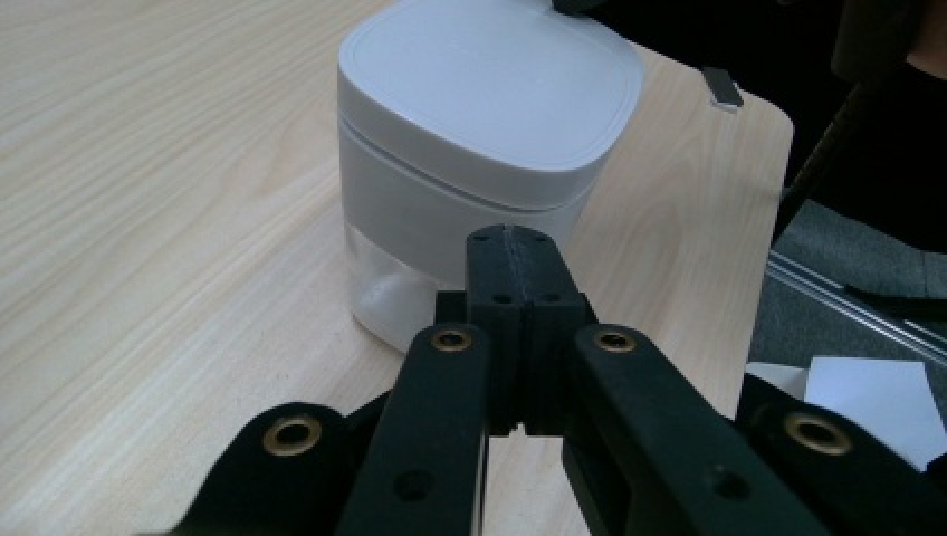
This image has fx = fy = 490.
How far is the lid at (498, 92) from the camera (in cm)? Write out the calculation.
Physical span ≈ 7.2 cm
Opposite edges: (355, 31), (612, 141)
Span in the image = √((612 − 355)² + (141 − 31)²) = 280 px
Distance = focal length × physical span ÷ span in the image = 490 × 7.2 ÷ 280 = 12.6 cm
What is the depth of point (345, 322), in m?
0.206
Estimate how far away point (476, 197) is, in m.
0.116
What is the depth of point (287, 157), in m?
0.257
